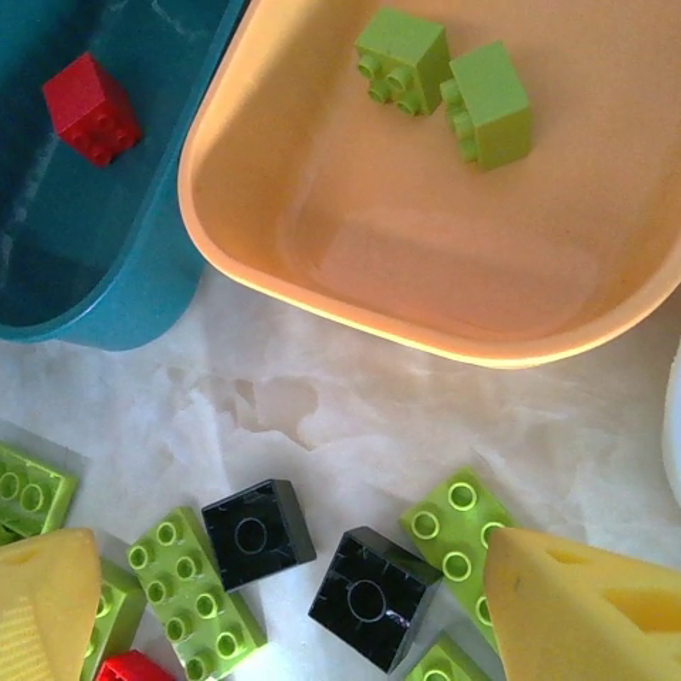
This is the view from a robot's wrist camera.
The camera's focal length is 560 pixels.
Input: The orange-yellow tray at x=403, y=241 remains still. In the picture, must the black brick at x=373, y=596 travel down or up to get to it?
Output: up
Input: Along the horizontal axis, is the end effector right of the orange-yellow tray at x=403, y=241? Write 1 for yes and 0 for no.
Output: 0
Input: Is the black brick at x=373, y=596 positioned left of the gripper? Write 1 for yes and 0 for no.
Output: 0
